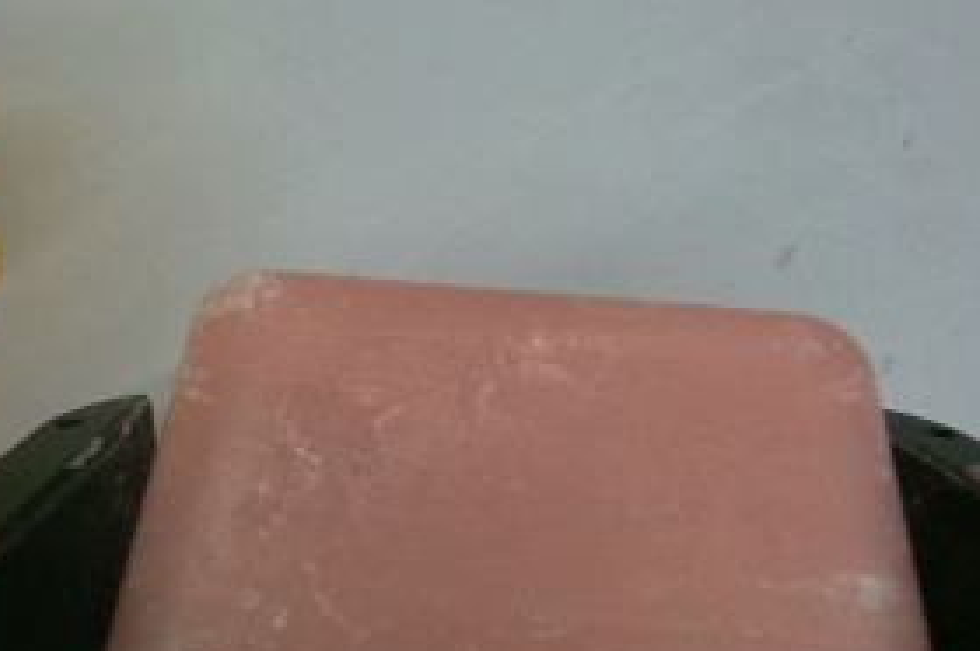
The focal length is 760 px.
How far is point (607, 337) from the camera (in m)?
0.08
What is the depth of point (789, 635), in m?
0.07
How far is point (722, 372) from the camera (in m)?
0.07
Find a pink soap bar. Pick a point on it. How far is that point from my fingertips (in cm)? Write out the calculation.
Where the fingertips would meet: at (478, 443), depth ≈ 11.4 cm
Pink soap bar: at (519, 582), depth ≈ 6.7 cm
Ahead = object depth − fingertip depth = 6.7 − 11.4 = -4.7 cm
Right of the fingertips ≈ 0.0 cm
Down from the fingertips ≈ 0.9 cm
Straight-line distance = √(ahead² + right² + down²) = √((-4.7)² + 0.0² + 0.9²) = 4.8 cm
